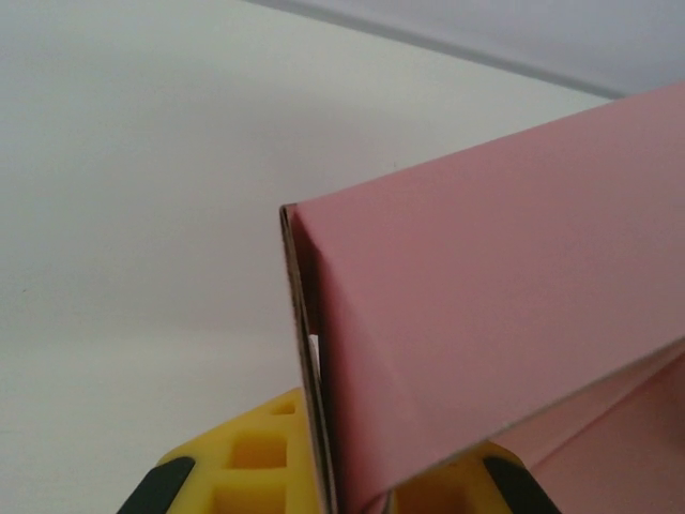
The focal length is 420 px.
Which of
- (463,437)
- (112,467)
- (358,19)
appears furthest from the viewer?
(358,19)

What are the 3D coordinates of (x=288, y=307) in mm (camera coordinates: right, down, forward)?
(-34, 34, 284)

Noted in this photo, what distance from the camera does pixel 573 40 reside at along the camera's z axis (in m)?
0.523

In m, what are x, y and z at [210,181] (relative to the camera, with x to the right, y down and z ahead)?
(-0.093, -0.055, 0.303)

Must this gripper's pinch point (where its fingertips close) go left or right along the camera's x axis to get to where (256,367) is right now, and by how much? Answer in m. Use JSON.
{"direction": "left", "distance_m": 0.053}

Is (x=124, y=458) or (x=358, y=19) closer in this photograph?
(x=124, y=458)

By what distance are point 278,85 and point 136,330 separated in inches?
9.35

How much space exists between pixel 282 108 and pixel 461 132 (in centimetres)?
18.9

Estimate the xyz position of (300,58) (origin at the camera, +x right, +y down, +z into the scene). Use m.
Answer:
(-0.036, -0.185, 0.390)

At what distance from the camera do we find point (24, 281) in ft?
0.770

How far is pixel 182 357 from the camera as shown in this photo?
0.248 meters

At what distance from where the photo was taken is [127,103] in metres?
0.306

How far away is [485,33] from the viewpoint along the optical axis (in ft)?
1.661

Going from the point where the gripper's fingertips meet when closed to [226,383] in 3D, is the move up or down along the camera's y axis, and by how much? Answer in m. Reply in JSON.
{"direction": "down", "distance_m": 0.041}

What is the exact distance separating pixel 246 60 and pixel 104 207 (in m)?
0.184

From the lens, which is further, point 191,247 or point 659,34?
point 659,34

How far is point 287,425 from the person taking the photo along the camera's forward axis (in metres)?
0.074

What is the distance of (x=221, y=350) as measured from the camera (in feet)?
0.843

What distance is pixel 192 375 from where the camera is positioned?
246mm

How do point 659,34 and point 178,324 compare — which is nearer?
point 178,324

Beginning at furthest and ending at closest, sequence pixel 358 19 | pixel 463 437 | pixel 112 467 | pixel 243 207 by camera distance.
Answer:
pixel 358 19
pixel 243 207
pixel 112 467
pixel 463 437

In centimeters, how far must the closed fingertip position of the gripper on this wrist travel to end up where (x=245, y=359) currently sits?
18.0

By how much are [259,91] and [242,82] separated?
0.051 feet

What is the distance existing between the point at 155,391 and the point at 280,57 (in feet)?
0.986

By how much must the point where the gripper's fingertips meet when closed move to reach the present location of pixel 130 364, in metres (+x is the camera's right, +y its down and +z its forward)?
(-0.120, 0.026, 0.143)

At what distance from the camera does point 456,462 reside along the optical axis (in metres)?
0.062

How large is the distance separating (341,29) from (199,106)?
191 millimetres
